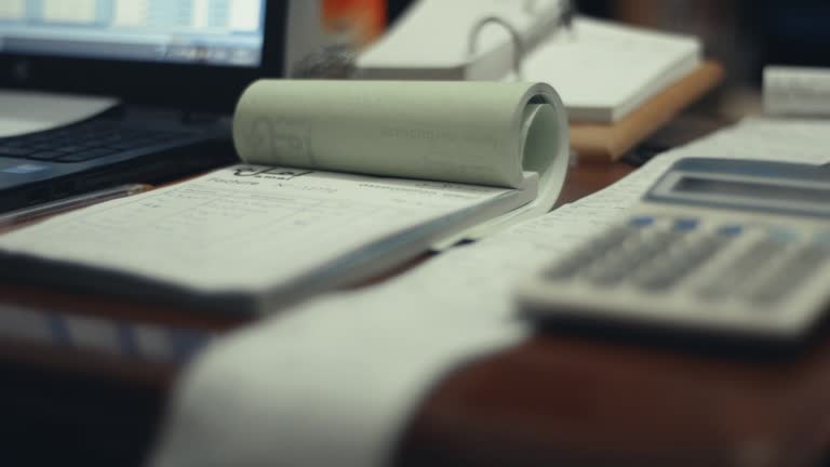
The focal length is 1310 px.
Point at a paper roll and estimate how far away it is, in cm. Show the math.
Pixel: (409, 132)
Edge pixels: (237, 119), (567, 142)
Span in the image = √((567 − 237)² + (142 − 119)²) = 331 px
Actual span ≈ 14.5 cm
Depth = focal length × actual span / span in the image = 1310 × 14.5 / 331 = 57.4 cm
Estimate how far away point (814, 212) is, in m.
0.464
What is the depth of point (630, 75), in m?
0.723
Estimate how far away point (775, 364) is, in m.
0.399
